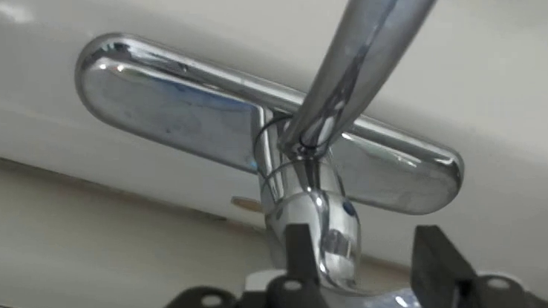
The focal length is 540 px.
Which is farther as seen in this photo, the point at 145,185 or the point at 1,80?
the point at 145,185

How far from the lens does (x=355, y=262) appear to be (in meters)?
0.27

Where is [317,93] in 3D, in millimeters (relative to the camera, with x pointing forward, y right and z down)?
(237, 19, -26)

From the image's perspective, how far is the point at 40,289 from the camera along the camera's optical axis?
321 mm

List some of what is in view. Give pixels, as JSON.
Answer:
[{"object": "lever", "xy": [373, 302]}]

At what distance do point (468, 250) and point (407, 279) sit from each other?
0.186ft

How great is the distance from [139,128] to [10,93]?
0.250 feet

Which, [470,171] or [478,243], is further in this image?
[478,243]

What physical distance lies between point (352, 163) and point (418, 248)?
205mm

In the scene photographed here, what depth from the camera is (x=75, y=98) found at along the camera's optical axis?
1.074ft

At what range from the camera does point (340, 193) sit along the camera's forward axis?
0.28 metres

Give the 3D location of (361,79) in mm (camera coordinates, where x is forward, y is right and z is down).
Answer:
(218, 35, -29)

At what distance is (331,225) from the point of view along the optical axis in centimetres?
26.6

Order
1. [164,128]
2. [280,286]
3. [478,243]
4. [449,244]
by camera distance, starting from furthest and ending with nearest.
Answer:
[478,243]
[164,128]
[449,244]
[280,286]

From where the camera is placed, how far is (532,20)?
0.35 m

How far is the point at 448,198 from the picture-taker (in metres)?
0.41

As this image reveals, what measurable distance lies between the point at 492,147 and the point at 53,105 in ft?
0.99

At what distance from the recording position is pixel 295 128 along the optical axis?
0.28m
